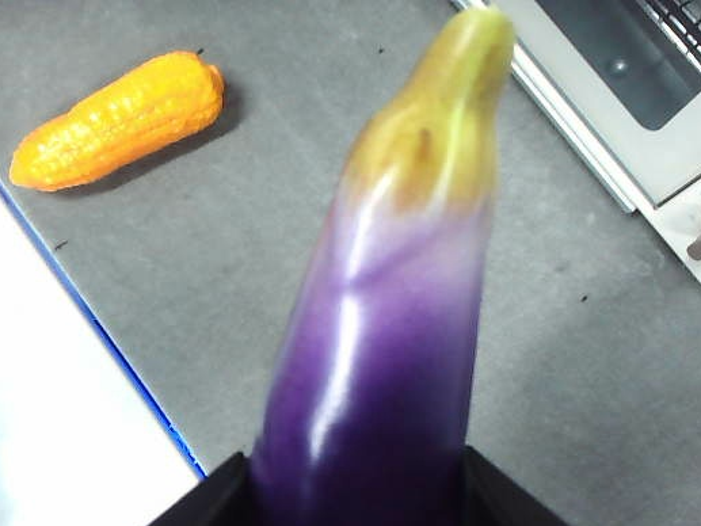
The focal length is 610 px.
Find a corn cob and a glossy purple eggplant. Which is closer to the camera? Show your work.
Corn cob: at (124, 121), depth ≈ 35.9 cm
Glossy purple eggplant: at (380, 340), depth ≈ 9.8 cm
Comparison: 9.8 < 35.9
Answer: glossy purple eggplant
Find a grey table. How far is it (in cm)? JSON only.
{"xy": [583, 340], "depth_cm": 39.1}
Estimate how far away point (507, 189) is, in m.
0.407
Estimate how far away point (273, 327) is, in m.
0.379
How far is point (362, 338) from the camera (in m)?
0.098
